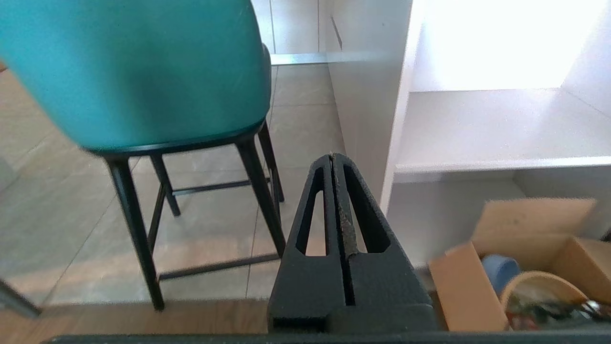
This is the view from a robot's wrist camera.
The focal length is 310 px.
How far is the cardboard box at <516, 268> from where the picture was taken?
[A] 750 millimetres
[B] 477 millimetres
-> [A] 750 millimetres
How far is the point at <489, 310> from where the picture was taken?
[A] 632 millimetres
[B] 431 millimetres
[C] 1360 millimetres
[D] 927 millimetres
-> [A] 632 millimetres
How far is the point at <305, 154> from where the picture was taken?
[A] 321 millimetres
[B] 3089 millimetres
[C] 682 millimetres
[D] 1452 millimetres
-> [D] 1452 millimetres
